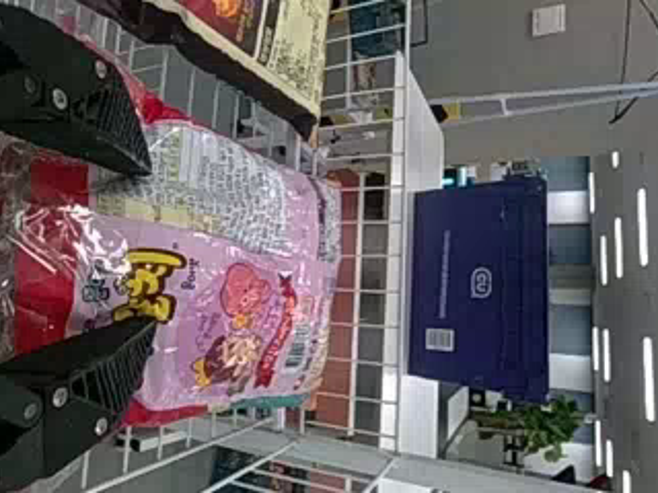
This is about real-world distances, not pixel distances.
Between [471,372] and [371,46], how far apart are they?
128.3 cm

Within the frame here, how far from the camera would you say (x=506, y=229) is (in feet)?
3.636

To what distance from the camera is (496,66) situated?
6.625 ft

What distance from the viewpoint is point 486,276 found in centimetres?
111.8

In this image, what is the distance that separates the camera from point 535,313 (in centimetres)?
105.1

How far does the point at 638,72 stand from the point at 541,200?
115.0 cm

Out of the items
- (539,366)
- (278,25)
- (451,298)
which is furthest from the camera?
(451,298)

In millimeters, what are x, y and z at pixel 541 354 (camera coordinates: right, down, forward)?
(481, 245, 1030)

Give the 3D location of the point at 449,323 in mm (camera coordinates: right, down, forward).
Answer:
(302, 194, 1141)

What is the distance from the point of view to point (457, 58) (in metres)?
2.096

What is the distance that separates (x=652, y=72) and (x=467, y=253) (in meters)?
1.291

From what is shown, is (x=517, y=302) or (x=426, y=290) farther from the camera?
(x=426, y=290)

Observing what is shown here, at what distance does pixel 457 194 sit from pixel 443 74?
1174 millimetres

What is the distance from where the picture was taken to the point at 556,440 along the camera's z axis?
768.8cm

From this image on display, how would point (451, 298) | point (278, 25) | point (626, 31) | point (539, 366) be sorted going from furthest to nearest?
point (626, 31), point (451, 298), point (539, 366), point (278, 25)

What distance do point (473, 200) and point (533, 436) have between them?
793.5 cm

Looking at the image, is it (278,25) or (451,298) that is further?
(451,298)

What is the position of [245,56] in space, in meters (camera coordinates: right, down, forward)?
(-0.047, -0.108, 0.250)

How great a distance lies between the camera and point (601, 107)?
1.908m

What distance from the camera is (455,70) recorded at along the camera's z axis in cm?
209.8

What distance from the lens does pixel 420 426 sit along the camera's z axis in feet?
4.237

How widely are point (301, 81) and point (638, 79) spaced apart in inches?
78.76

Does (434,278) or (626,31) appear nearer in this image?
(434,278)
